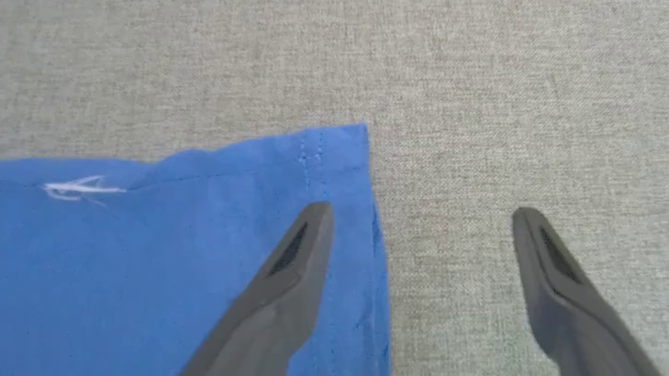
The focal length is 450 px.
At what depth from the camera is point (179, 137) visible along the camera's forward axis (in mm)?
155

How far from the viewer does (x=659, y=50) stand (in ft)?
0.463

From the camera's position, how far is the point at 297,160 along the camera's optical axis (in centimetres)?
14.3

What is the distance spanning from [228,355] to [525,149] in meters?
0.107

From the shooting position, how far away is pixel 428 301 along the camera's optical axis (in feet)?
0.424

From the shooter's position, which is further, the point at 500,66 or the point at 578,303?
the point at 500,66

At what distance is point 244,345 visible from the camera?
0.242 feet

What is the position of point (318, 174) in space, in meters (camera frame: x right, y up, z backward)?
(-0.004, 0.004, -0.141)

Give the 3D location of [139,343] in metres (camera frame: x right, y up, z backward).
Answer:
(-0.054, -0.043, -0.136)

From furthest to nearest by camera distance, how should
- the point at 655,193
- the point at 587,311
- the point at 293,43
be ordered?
the point at 293,43
the point at 655,193
the point at 587,311

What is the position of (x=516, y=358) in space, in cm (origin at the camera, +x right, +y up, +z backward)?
(5.1, -4.8, -12.2)

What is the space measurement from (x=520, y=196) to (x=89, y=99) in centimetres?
14.7

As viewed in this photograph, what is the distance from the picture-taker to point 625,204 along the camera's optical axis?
0.420 ft

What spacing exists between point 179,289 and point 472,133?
0.100 metres

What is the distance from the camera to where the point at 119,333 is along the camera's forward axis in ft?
0.450

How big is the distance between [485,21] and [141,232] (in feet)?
0.433

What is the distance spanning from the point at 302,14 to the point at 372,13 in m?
0.025

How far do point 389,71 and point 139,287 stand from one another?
10.1 cm

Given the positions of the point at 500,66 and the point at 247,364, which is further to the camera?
the point at 500,66

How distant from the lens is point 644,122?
0.134 metres

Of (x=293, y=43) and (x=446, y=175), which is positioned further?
(x=293, y=43)

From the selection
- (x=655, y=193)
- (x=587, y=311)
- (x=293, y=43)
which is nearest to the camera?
(x=587, y=311)

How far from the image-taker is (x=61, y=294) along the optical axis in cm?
14.3
